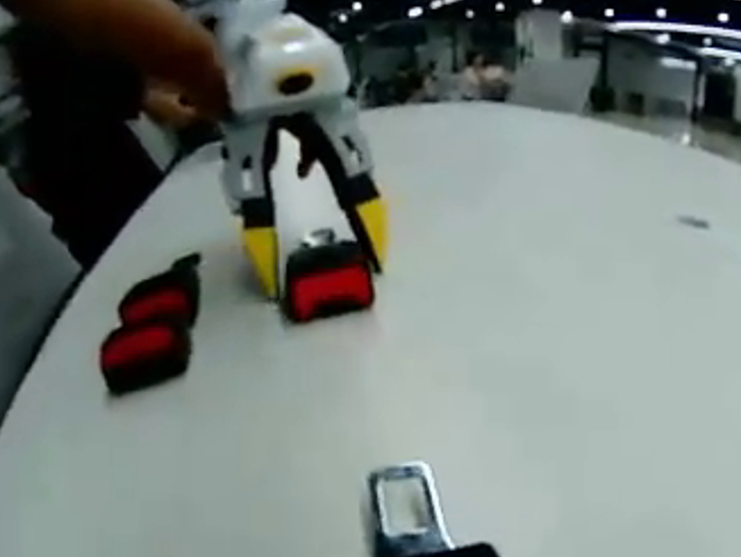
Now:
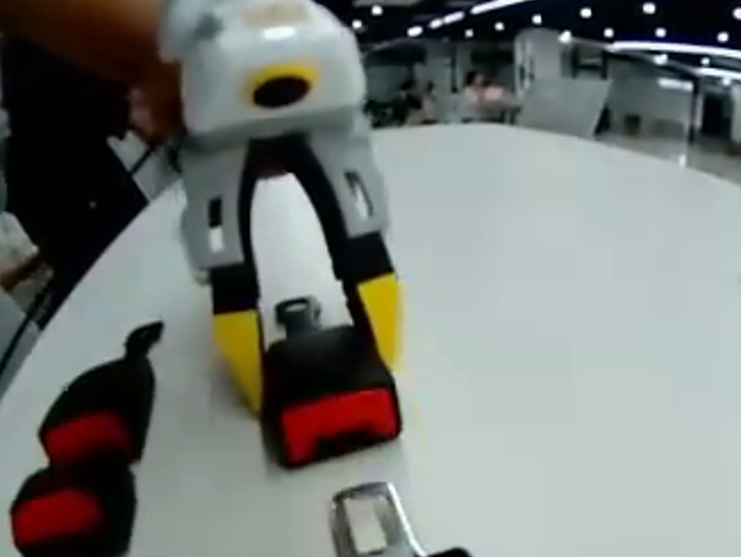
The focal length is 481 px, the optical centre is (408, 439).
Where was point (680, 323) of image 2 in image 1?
[612, 244]
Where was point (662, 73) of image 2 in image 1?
[664, 53]
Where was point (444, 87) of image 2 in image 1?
[445, 67]
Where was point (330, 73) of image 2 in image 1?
[326, 71]
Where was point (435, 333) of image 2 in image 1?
[412, 248]
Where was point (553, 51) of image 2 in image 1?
[554, 30]
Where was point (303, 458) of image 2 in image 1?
[312, 311]
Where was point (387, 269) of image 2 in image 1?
[375, 194]
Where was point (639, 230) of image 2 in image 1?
[597, 184]
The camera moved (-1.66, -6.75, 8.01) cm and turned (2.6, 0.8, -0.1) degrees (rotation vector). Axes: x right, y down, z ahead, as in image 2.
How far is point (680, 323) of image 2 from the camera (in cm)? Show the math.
Same point in image 1: (612, 244)
Lens distortion: too large to triangulate
Depth by eye ≈ 27.4 cm
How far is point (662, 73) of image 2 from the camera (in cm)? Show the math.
Same point in image 1: (664, 53)
Lens distortion: too large to triangulate
Depth by eye ≈ 361.1 cm
